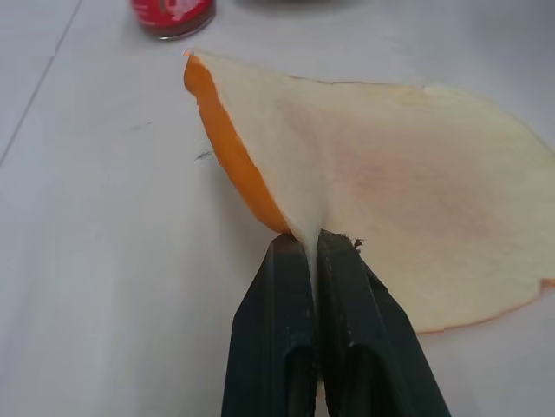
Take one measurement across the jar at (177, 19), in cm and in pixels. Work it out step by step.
Actual span ≈ 4.9 cm
Endpoints: (138, 19), (211, 19)
Span in the image = 211 - 138 = 73 px
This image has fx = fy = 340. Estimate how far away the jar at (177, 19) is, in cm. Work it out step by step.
Distance from the camera = focal length · actual span / span in the image = 340 · 4.9 / 73 = 22.8 cm
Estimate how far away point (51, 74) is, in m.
0.246
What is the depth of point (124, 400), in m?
0.123
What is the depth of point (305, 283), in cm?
6.8
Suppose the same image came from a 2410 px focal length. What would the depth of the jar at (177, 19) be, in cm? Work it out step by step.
Distance from the camera = focal length · actual span / span in the image = 2410 · 4.9 / 73 = 161.8 cm
